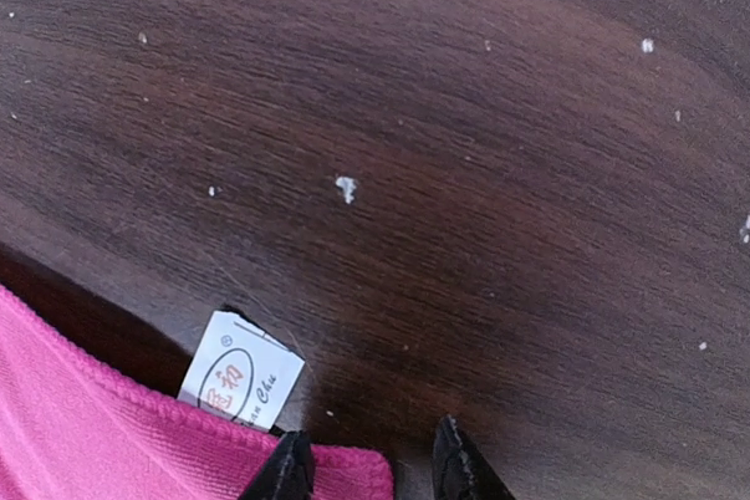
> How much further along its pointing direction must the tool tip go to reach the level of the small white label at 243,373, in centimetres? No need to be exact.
1 centimetre.
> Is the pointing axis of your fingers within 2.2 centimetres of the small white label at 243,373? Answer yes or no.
No.
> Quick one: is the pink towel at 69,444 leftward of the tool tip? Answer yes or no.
Yes.
